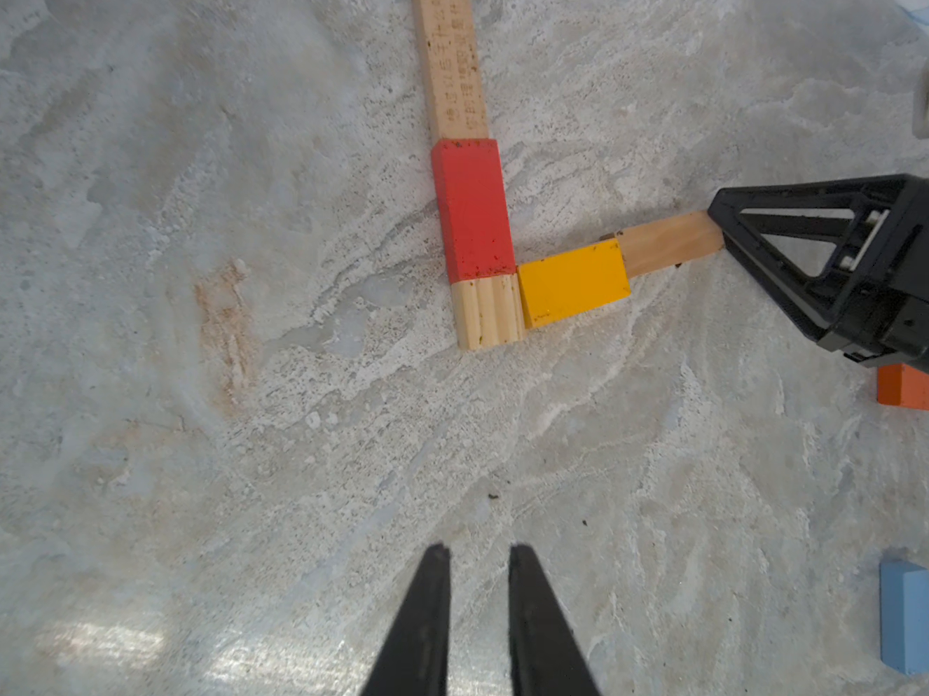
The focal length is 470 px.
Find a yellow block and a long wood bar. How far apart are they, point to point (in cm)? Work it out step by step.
Yellow block: pixel (573, 282), depth ≈ 23.1 cm
Long wood bar: pixel (450, 52), depth ≈ 21.5 cm
Gap in the image plane ≈ 11.5 cm
Depth gap = 23.1 - 21.5 = 1.6 cm
Straight-line distance = √(gap in the image plane² + depth gap²) = √(11.5² + 1.6²) = 11.6 cm
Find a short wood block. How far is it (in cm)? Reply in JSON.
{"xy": [667, 241], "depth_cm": 25.8}
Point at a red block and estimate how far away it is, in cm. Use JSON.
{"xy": [473, 207], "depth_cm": 21.3}
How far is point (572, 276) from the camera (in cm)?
23.1
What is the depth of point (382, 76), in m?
0.22
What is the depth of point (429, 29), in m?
0.21
